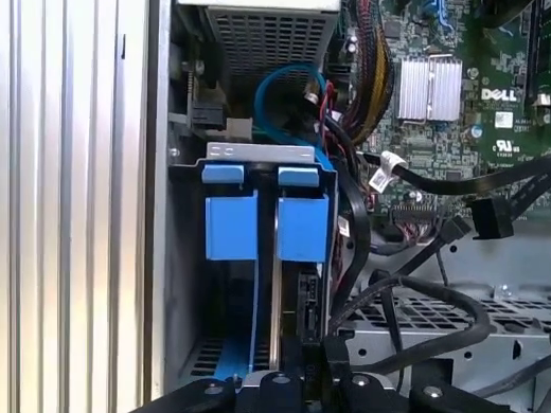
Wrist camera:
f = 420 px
the perforated cage wall at (x=532, y=326) vs the spot at pixel (x=153, y=67), which is further away
=> perforated cage wall at (x=532, y=326)
